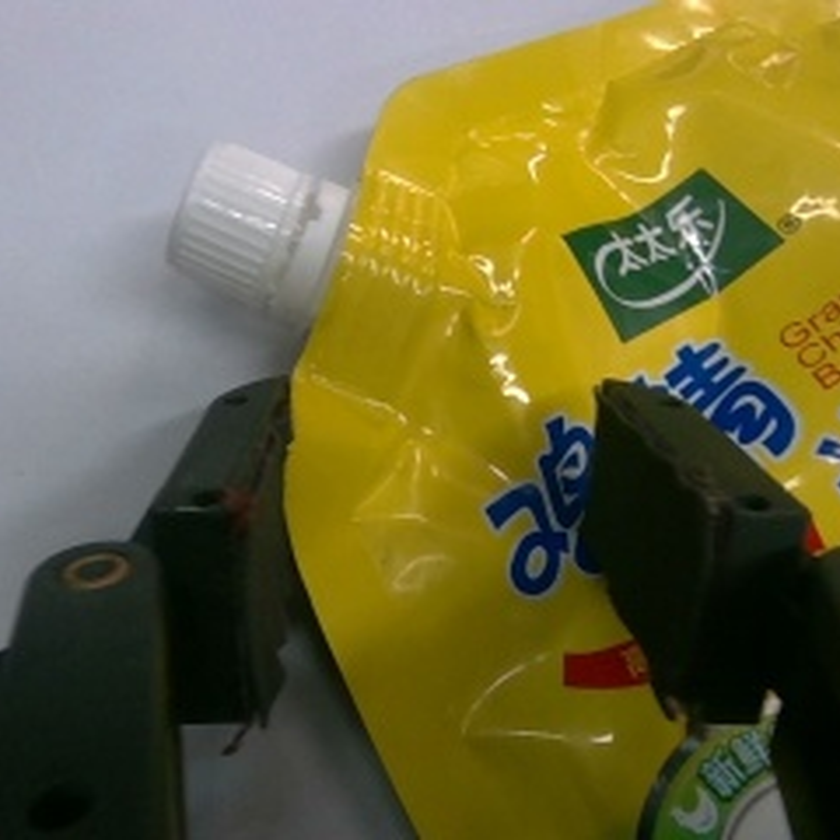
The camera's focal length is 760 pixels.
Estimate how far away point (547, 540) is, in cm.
8.7
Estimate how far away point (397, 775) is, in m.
0.078
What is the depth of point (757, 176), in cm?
10.7
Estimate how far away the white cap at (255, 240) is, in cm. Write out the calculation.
Real size ~ 2.0 cm
Edges: (235, 294), (284, 167)
Size in the image = sqrt((284 - 235)**2 + (294 - 167)**2) = 136 px
Distance from the camera = focal length * real size / size in the image = 760 * 2.0 / 136 = 11.2 cm
